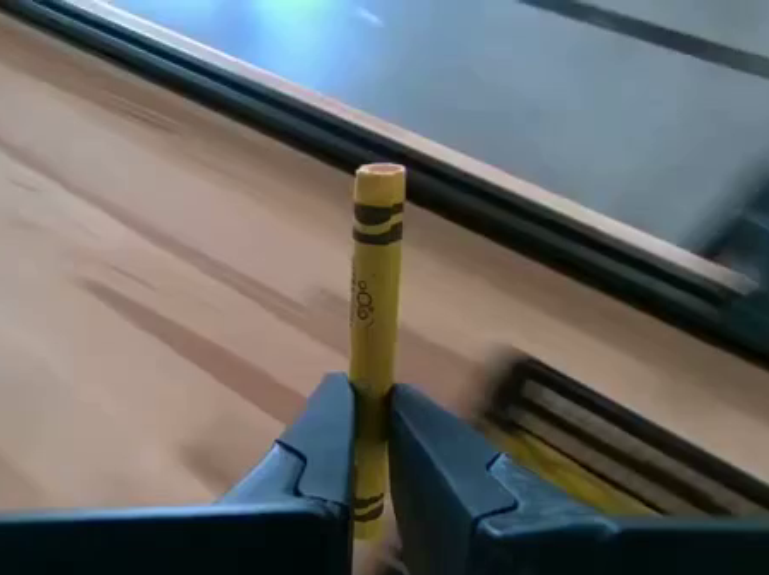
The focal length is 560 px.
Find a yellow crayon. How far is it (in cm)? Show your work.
Location: (374, 293)
Edges: (369, 539), (380, 163)
Size in the image = √((380 − 369)² + (539 − 163)²) = 376 px
True size ≈ 7.0 cm
Distance = focal length × true size ÷ size in the image = 560 × 7.0 ÷ 376 = 10.4 cm
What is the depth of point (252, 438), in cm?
26.6
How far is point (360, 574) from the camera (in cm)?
23.2
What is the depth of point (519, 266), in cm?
28.9
